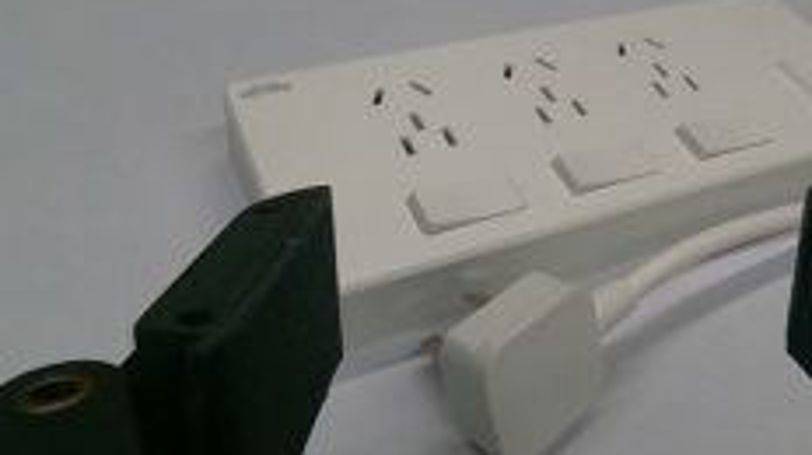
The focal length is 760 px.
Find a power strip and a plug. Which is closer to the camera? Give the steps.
Power strip: at (547, 148), depth ≈ 22.3 cm
Plug: at (519, 358), depth ≈ 16.6 cm
Compare the depths: 16.6 < 22.3
Closer: plug
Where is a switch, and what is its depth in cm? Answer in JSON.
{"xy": [593, 169], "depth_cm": 21.7}
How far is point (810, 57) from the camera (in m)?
0.269
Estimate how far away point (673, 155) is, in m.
0.228
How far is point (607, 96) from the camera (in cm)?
24.4
